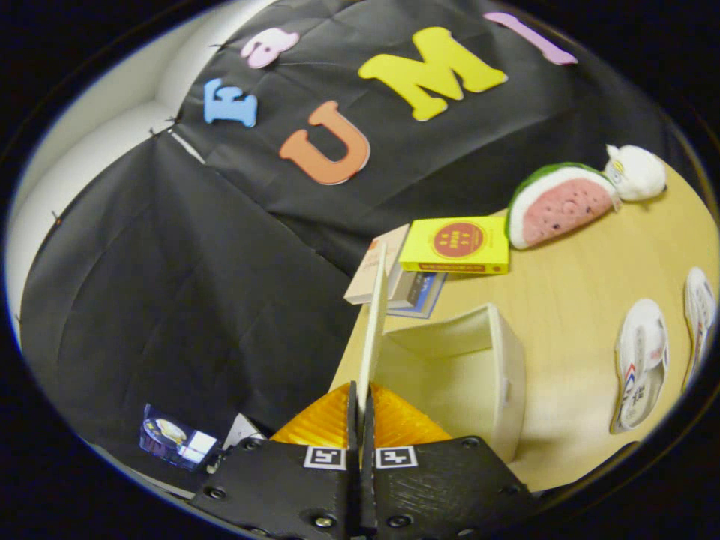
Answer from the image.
Operator: What depth does the camera see the cream storage box @ (472, 376) at? Answer in cm. No need to be exact. Return JSON.
Robot: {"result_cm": 36}
Operator: Give me the depth of pixel (531, 359). Answer in cm. No need to be exact. Return JSON.
Robot: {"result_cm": 31}
Operator: Range to pixel (294, 402)? Answer in cm. No need to be exact. Return JSON.
Robot: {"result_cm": 92}
Operator: How far is the watermelon-slice plush @ (559, 204) to the cream storage box @ (472, 376)? Answer in cm. No need to be exact. Return JSON.
Robot: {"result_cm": 44}
